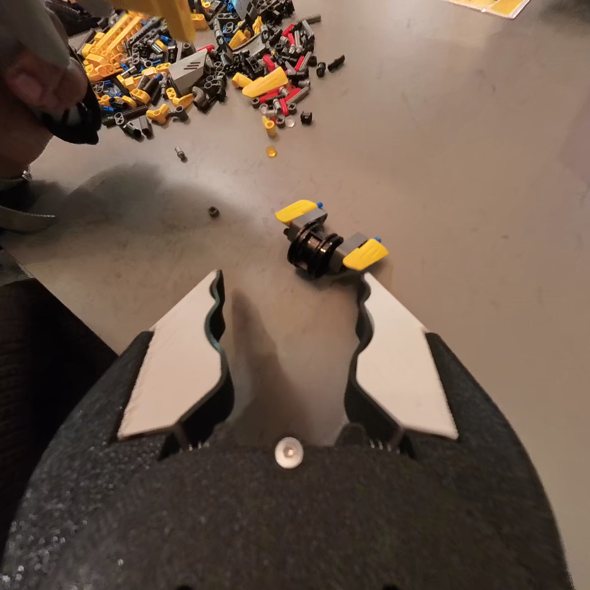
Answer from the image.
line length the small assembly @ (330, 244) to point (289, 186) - 0.077 meters
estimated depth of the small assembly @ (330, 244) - 0.138 meters
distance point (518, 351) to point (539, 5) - 0.290 meters
